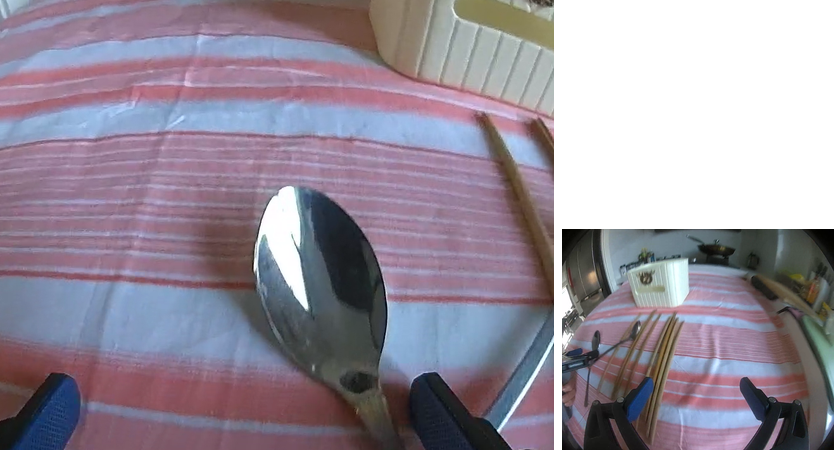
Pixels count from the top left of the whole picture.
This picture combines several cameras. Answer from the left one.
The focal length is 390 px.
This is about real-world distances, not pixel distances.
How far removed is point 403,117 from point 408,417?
149 millimetres

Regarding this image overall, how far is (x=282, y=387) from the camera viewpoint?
10.9 centimetres

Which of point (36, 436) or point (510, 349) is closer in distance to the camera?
point (36, 436)

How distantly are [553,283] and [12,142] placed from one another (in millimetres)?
277

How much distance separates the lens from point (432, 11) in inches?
7.38

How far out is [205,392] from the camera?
0.349ft

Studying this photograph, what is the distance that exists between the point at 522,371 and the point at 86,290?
0.509 feet

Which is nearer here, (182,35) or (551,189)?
(551,189)

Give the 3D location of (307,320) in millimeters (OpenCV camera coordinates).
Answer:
(9, 28, 114)

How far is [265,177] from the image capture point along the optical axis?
0.163 m

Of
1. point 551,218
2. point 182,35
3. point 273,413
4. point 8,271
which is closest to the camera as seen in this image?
point 273,413

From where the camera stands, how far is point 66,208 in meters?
0.150

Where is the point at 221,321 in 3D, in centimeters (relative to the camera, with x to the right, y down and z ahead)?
(-1.7, 3.1, 12.2)

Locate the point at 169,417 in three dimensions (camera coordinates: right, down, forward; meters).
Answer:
(-0.031, 0.056, 0.101)

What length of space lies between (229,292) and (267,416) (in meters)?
0.044

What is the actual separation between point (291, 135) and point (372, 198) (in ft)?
0.165

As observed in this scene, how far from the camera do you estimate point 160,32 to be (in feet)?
0.840

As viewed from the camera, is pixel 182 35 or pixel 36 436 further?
pixel 182 35

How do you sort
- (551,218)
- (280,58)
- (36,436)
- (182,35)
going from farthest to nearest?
(182,35), (280,58), (551,218), (36,436)

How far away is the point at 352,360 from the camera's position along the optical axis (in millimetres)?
111

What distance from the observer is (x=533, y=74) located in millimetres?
198

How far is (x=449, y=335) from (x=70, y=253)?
0.464 ft

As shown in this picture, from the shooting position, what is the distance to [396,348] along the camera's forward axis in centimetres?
11.8
